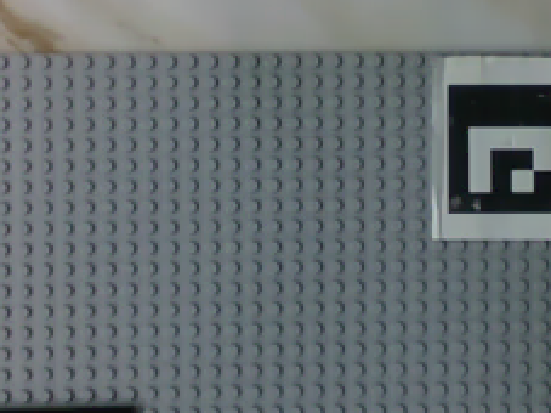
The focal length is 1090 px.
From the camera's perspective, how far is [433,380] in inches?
16.64

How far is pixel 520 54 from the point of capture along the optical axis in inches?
16.42

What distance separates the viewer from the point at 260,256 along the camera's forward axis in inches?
16.74

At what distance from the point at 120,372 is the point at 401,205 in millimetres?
126

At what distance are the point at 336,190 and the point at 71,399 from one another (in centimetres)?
12.9

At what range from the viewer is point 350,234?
42.3cm

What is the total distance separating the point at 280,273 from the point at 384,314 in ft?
0.142

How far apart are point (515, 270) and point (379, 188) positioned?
62mm

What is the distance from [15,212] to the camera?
430 mm

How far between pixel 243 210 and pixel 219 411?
0.256 ft

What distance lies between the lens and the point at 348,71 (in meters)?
0.421

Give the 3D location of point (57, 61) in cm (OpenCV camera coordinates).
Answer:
(-8.4, -5.6, 42.7)

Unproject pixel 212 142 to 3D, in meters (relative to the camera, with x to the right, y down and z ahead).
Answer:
(-0.024, -0.025, 0.423)

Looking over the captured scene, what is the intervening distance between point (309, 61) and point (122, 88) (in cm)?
7.3

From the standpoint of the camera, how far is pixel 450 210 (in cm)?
42.0

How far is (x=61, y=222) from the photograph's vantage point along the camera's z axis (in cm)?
42.9

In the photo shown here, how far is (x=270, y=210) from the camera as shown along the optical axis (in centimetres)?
42.3

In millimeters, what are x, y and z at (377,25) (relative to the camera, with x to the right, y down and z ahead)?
(39, -70, 421)
